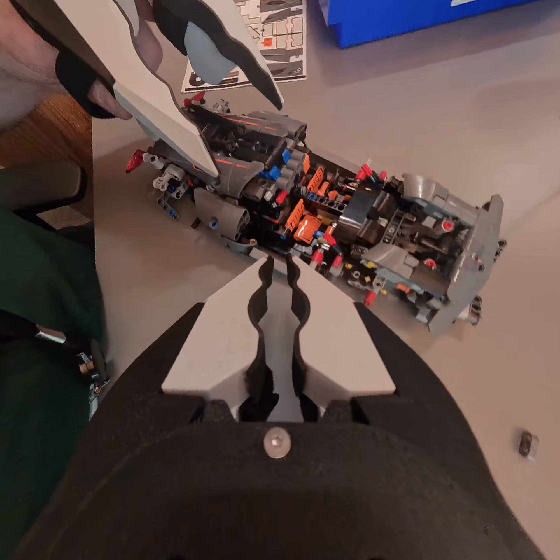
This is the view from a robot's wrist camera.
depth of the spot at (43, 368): 16.0 cm.
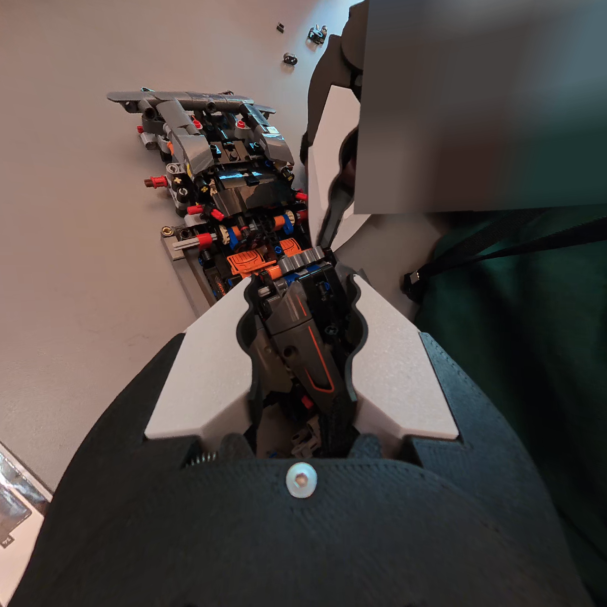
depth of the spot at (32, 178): 15.0 cm.
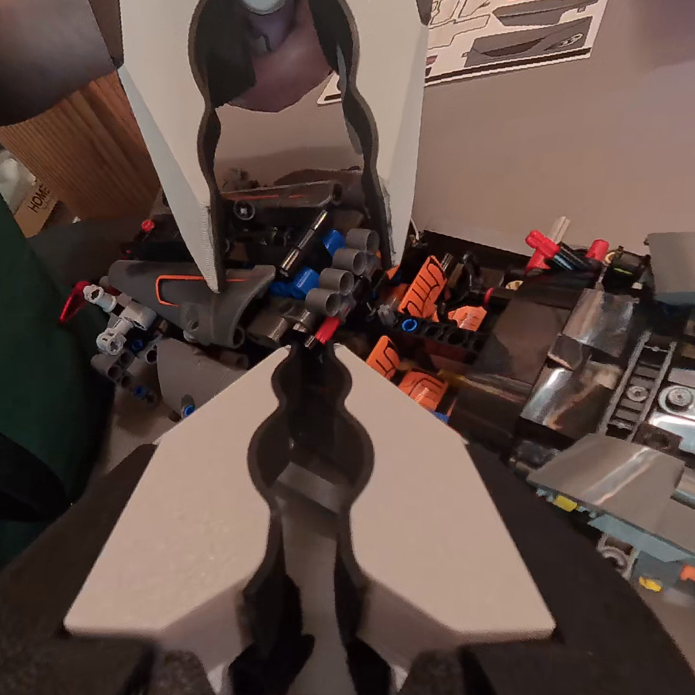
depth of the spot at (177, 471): 8.4 cm.
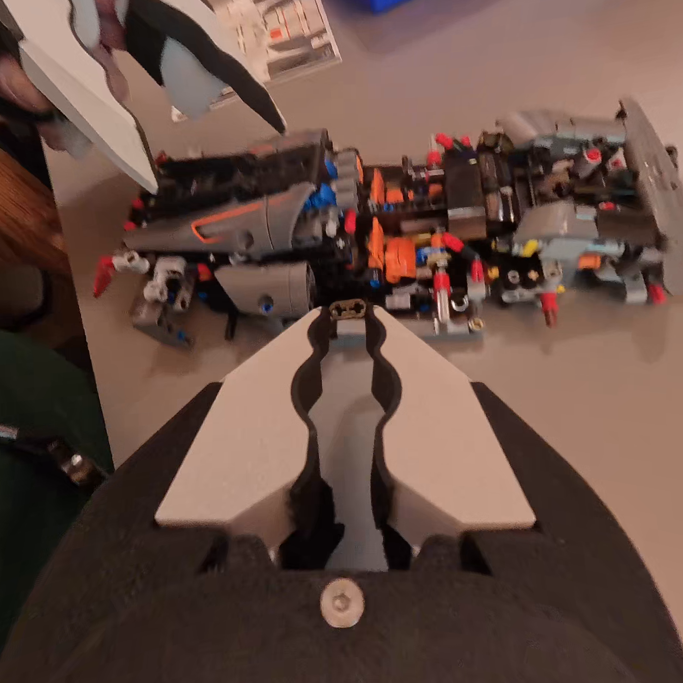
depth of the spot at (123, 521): 6.3 cm.
